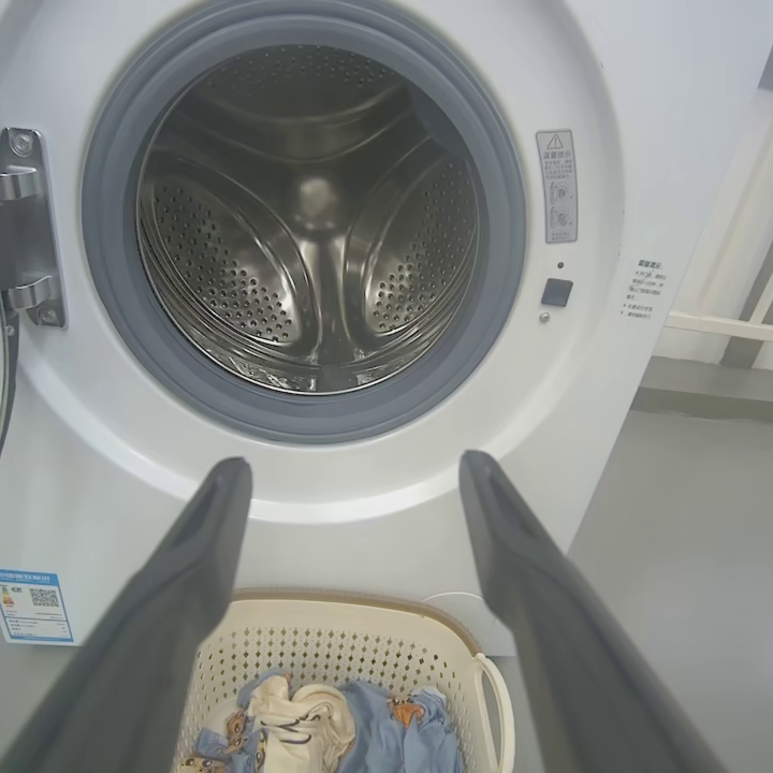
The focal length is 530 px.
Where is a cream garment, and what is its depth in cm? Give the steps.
Position in the image: (309, 723)
Endpoints: (253, 724), (353, 724)
Span in the image = 353 - 253 = 100 px
Real span ≈ 9.8 cm
Distance from the camera = focal length × real span / span in the image = 530 × 9.8 / 100 = 51.9 cm
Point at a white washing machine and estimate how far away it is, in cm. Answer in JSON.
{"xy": [323, 223], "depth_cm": 72.5}
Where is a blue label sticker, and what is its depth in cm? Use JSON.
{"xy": [28, 592], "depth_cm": 52.5}
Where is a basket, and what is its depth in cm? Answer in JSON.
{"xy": [391, 645], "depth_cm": 56.1}
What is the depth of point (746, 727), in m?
0.63
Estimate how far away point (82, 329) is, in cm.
41.9
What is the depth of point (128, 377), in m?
0.44
